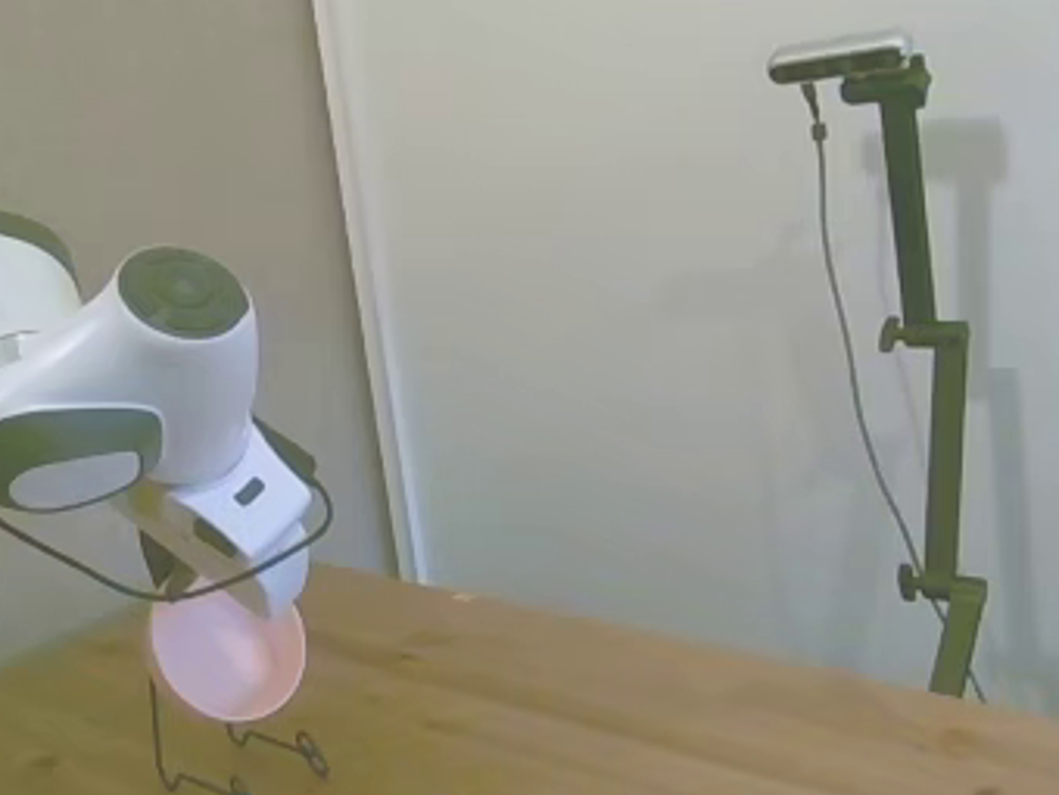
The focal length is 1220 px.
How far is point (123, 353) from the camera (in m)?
0.638
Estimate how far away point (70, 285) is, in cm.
70.6
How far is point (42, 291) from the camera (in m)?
0.678
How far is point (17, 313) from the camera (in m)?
0.660
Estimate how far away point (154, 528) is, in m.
0.831
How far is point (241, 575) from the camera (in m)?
0.798
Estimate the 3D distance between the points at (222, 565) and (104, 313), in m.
0.226
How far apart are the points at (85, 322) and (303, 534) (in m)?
0.218
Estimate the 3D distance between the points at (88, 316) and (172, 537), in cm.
22.4
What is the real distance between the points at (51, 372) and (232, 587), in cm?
23.6
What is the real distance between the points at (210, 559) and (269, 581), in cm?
5.9
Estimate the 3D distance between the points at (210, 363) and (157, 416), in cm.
4.4
